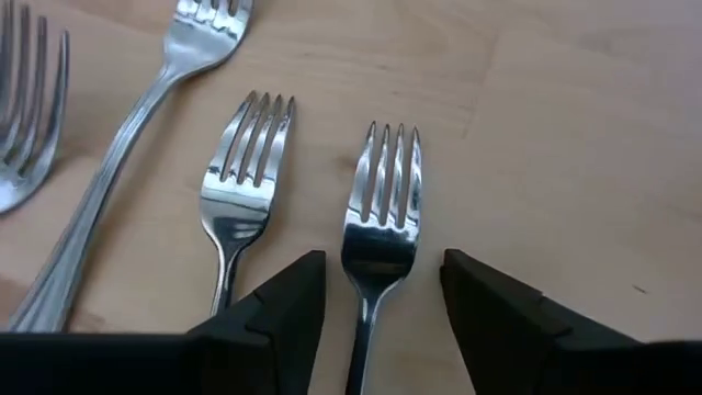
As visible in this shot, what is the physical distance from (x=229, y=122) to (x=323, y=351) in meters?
0.07

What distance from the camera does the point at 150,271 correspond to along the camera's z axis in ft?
0.34

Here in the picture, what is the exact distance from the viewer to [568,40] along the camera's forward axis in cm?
11.3

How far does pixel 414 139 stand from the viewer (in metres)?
0.11

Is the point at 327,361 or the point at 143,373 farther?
the point at 327,361

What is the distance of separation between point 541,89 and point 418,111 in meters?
0.04

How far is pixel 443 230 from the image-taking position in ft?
0.34

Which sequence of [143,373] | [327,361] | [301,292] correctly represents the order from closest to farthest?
[143,373] < [301,292] < [327,361]

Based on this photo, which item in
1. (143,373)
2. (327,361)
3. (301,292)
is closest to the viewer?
(143,373)

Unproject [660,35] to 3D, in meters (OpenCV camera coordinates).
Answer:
(0.100, -0.053, 0.113)

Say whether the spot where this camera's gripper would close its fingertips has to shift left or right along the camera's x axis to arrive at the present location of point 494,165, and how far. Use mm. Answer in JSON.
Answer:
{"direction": "right", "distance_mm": 32}

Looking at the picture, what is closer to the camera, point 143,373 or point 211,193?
point 143,373

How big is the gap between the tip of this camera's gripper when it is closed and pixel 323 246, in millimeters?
20

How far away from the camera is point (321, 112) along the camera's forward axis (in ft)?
0.36

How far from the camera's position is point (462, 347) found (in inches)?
3.59

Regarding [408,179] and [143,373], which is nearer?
[143,373]

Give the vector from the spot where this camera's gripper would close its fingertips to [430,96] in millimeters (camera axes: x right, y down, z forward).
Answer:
(14, -51, 1)

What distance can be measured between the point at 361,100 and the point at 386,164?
0.02m

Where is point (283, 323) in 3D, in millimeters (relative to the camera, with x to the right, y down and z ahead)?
(-12, 22, 61)

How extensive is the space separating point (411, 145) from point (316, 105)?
0.03 metres

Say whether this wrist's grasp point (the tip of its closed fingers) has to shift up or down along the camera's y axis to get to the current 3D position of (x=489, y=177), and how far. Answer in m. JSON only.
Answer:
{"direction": "up", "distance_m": 0.025}

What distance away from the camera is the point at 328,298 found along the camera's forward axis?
0.10 meters

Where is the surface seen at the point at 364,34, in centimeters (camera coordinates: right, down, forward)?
(0.4, -5.3, 11.4)

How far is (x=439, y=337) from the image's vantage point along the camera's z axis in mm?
99

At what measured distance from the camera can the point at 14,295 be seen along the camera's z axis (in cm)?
10.2

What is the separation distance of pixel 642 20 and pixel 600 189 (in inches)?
2.34

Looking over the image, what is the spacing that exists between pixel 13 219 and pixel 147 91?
55 mm
